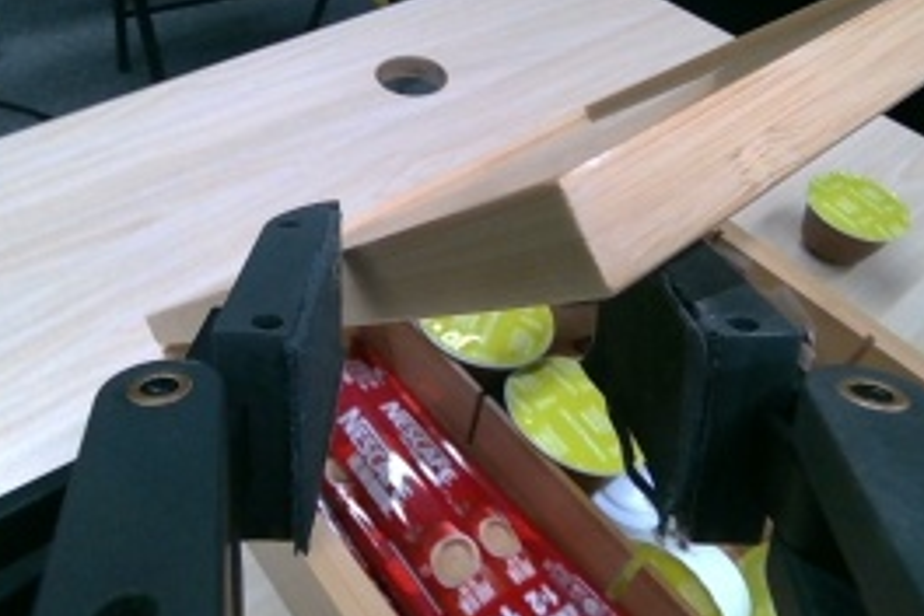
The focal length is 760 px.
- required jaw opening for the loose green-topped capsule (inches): 1.9
